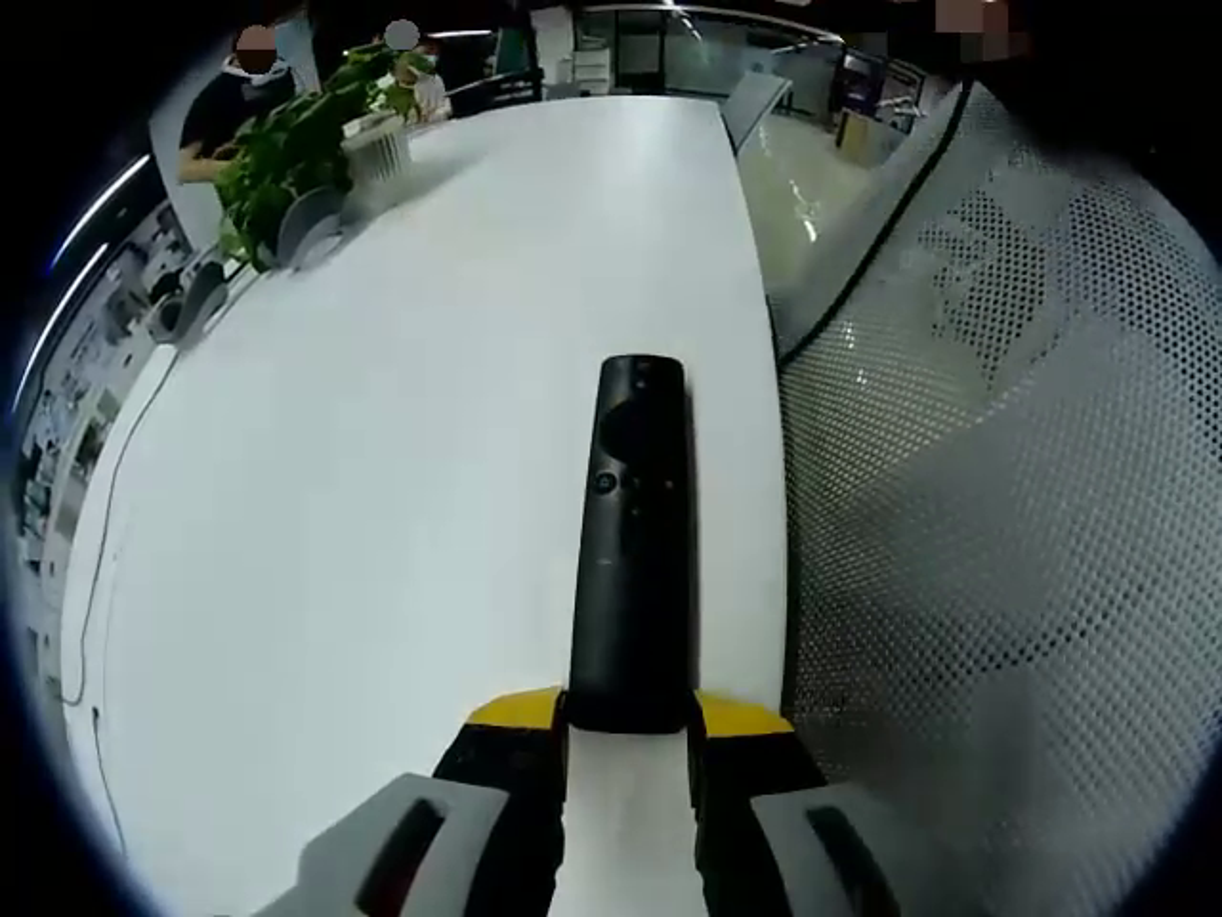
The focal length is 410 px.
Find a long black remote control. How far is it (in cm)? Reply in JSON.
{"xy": [631, 667], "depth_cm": 10.5}
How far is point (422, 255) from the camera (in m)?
0.262
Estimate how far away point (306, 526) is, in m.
0.151
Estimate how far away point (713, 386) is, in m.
0.179
